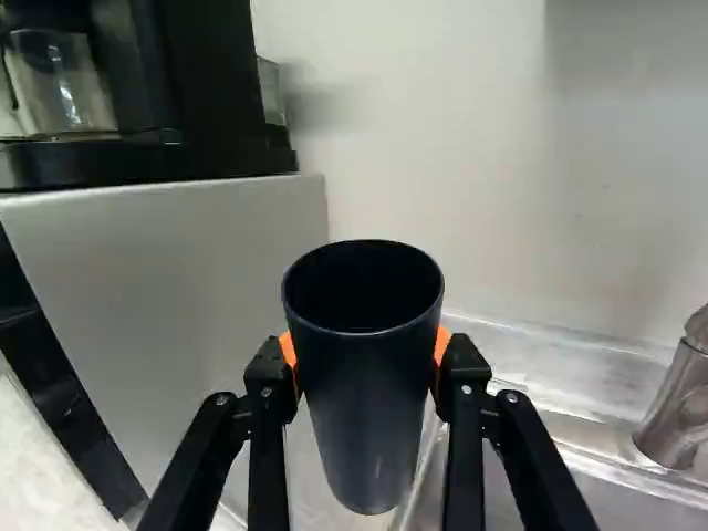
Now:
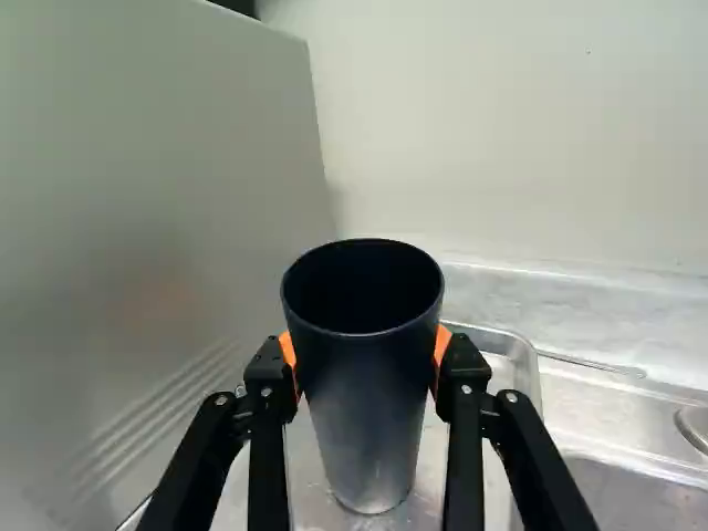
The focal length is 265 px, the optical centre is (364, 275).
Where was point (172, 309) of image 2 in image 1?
[245, 331]
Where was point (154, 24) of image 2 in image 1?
[253, 198]
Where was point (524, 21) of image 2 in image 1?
[450, 173]
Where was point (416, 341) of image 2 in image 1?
on the gripper
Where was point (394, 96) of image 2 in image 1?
[377, 200]
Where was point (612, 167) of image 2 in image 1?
[503, 258]
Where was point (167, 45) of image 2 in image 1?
[257, 206]
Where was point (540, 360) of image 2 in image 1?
hidden
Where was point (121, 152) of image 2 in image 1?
[235, 259]
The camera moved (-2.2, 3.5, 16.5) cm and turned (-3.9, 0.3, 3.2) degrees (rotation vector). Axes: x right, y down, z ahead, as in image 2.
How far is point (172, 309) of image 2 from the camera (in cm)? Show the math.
Same point in image 1: (245, 331)
Lens distortion: small
Corrected for the turn = (245, 331) rotated by (3.9, -0.3, -3.2) degrees = (248, 319)
Shift in x = 248 - 172 = 76 px
Pixels from centre = 248 - 364 = -116 px
Depth = (focal length * move right - pixels from centre * move ahead) / shift = (265 * (-2.2) - (-116) * 16.5) / 76 = (-583 - (-1914)) / 76 = 1331 / 76 = 17.5 cm
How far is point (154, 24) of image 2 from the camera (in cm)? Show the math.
Same point in image 1: (253, 198)
Lens distortion: too large to triangulate
Depth by eye: about 14.0 cm
